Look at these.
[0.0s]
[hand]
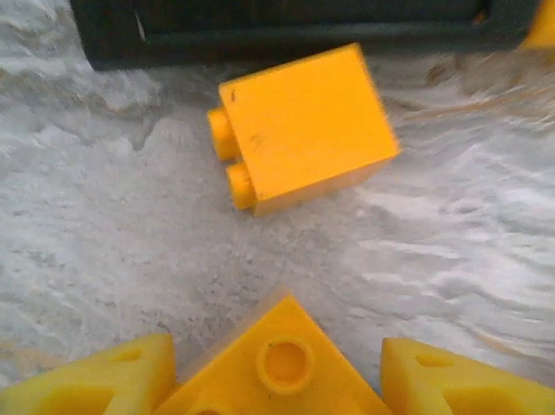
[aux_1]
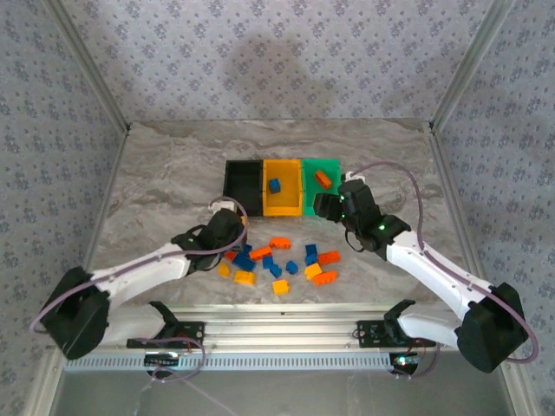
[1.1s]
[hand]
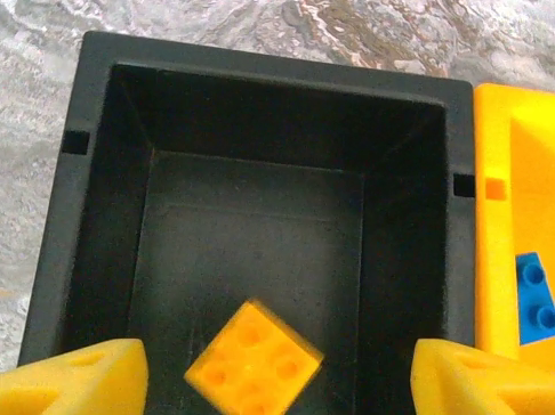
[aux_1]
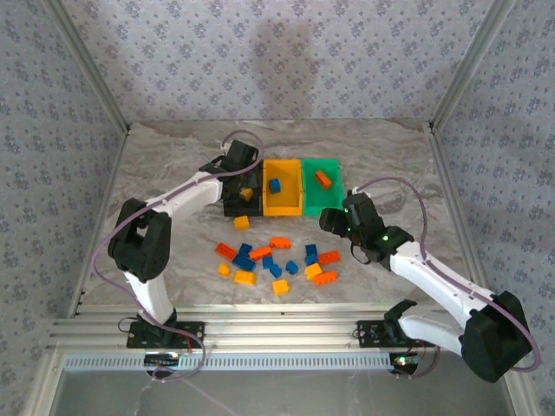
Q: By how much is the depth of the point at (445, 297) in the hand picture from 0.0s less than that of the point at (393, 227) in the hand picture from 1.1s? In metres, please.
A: 0.030
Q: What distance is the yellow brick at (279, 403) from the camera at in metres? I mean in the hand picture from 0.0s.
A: 0.078
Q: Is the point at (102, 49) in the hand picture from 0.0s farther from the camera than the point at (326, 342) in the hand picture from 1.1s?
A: no
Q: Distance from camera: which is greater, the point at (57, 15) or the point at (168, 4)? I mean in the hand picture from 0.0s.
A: point at (57, 15)
